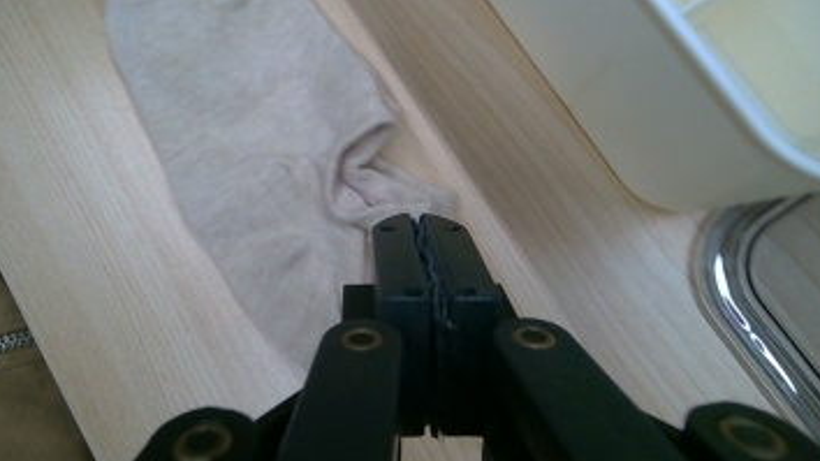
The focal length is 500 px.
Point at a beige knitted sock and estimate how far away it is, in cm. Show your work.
Position in the image: (269, 119)
Opposite edges: (174, 192), (362, 64)
Apparent size = sqrt((362 - 174)^2 + (192 - 64)^2) = 227 px
True size: about 8.6 cm
Depth = focal length * true size / apparent size = 500 * 8.6 / 227 = 18.9 cm
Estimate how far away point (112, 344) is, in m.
0.18
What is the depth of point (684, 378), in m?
0.17
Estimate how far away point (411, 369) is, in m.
0.06
